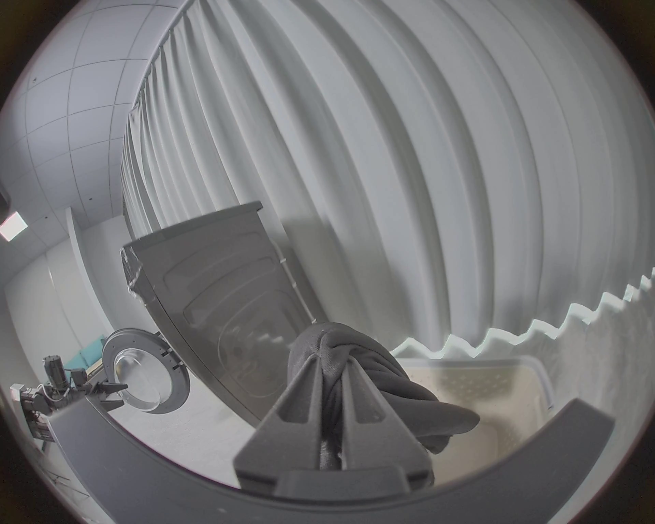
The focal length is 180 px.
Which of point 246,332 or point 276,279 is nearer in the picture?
point 246,332

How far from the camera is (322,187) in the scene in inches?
22.14

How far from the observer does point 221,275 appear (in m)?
0.399

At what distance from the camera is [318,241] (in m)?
0.739

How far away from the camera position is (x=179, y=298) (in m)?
0.303

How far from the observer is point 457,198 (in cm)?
42.2

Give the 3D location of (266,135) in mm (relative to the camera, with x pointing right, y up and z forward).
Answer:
(-249, 513, 607)

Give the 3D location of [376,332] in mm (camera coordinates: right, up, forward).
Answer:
(216, -312, 730)

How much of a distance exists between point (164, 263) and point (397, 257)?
692 mm

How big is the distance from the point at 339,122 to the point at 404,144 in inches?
9.53

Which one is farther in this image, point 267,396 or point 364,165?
point 364,165

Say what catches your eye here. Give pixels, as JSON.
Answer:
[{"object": "garment", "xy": [389, 396]}, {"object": "basket", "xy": [505, 383]}]

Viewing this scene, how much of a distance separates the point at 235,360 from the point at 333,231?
1.700ft

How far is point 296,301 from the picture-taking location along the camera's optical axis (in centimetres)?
59.2

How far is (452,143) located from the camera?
354 mm

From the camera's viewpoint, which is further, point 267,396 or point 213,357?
point 267,396

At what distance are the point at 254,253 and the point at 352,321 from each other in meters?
0.579

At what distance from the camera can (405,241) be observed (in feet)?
1.824
